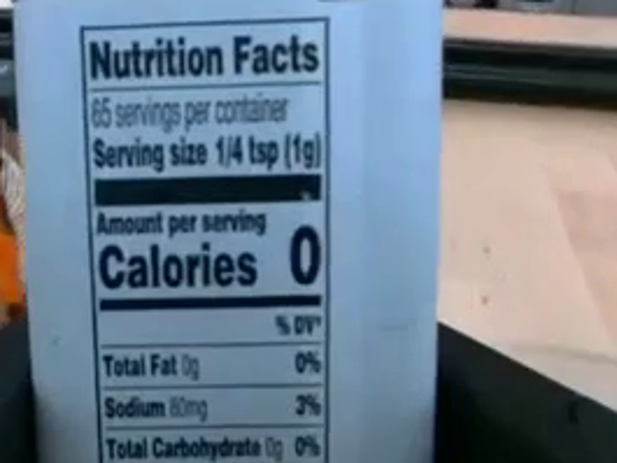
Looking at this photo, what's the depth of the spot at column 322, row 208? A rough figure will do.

0.08 metres, roughly.

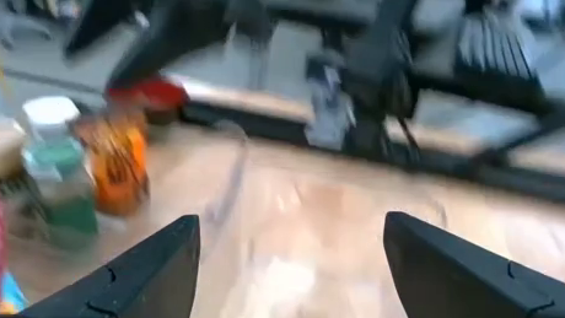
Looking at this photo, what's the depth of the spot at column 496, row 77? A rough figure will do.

0.77 metres, roughly.

